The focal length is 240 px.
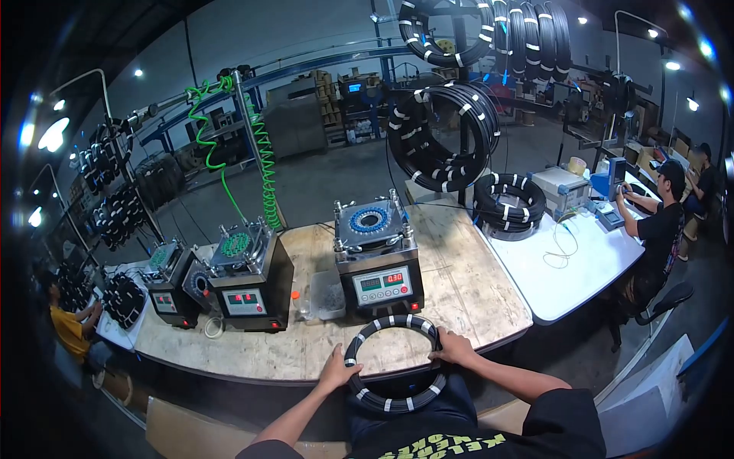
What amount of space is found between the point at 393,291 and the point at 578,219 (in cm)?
104.2

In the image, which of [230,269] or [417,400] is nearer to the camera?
[417,400]

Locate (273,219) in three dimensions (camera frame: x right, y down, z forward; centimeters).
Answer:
(-54.8, 3.0, 108.9)

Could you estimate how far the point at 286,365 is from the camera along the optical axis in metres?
0.576

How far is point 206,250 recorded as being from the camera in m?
0.879

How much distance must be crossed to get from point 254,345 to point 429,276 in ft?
2.221

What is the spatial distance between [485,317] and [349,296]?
1.385ft

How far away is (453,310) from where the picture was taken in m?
0.674

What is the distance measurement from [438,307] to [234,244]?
2.248 ft

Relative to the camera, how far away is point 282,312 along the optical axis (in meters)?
0.705

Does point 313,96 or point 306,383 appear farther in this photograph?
point 313,96

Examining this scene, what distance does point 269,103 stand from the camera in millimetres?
3908

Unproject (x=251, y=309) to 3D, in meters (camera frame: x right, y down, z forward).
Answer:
(-0.416, 0.303, 0.615)

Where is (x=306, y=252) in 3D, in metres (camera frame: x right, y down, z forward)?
(-0.336, 0.170, 0.985)

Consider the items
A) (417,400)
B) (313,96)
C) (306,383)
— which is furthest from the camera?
(313,96)

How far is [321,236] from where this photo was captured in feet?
3.474

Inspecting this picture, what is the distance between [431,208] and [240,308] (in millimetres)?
909

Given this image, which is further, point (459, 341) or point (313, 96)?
point (313, 96)

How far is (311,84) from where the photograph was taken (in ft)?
12.953

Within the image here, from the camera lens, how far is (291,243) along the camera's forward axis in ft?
3.456

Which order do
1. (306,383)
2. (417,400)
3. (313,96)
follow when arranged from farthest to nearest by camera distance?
(313,96) → (306,383) → (417,400)

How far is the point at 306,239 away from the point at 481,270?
77.3 cm

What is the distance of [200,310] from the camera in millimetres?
746
